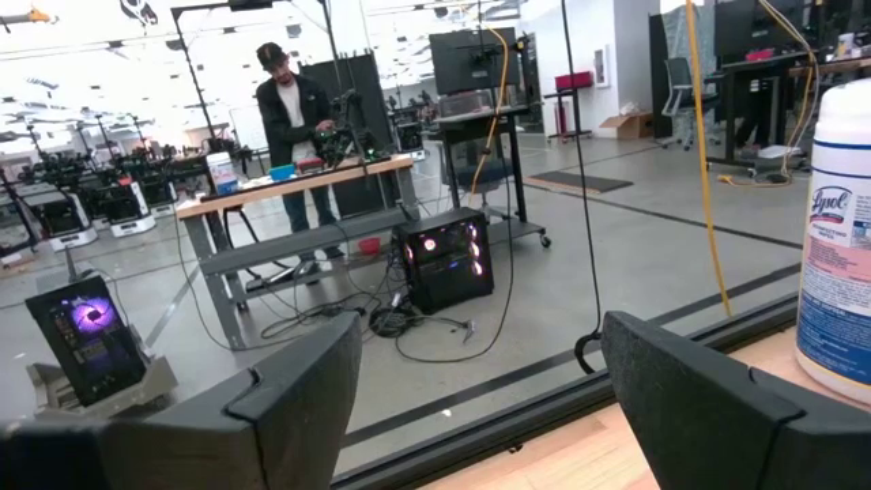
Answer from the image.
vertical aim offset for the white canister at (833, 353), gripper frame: 9.9 centimeters down
